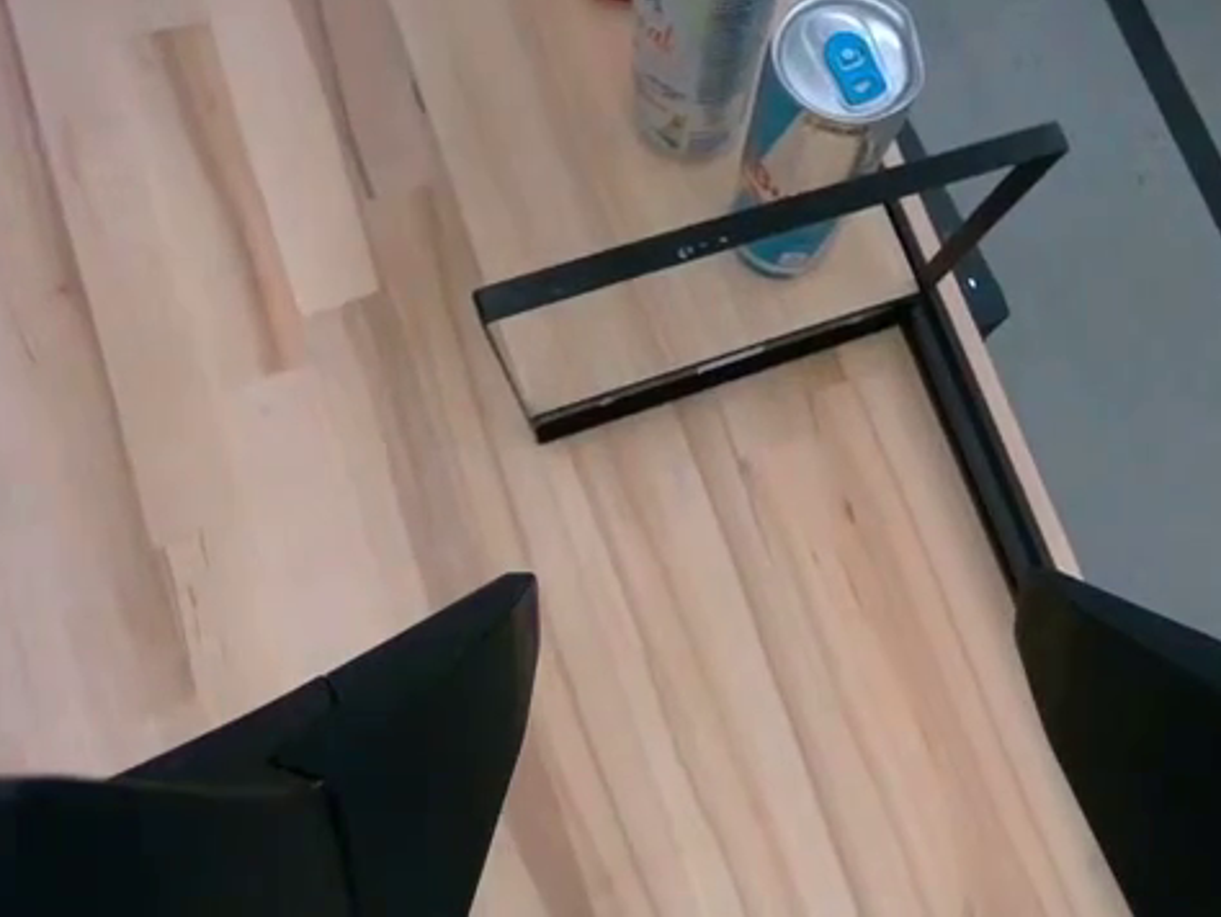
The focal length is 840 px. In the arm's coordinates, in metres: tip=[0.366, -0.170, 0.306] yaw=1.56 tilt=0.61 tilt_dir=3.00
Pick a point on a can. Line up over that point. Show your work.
Can: at (838, 83)
Where the gripper would land: (670, 649)
Offset right in the image: about 0.043 m
Offset up in the image: about 0.177 m
Image right, in the arm's axes = (cos(yaw), sin(yaw)) = (cos(1.56), sin(1.56)) = (0.011, 1.000)
Image up, in the arm's axes = (-sin(yaw), cos(yaw)) = (-1.000, 0.011)
Move = offset right * image right + offset up * image up = 0.043 * (0.011, 1.000) + 0.177 * (-1.000, 0.011) = (-0.177, 0.045) m
Goal = tip + move = (0.366, -0.170) + (-0.177, 0.045) = (0.189, -0.125) m
Length of the move = sqrt((-0.177)^2 + 0.045^2) = 0.183 m
Lined up before moving (within 0.02 m)? 0.183 >= 0.02, so no
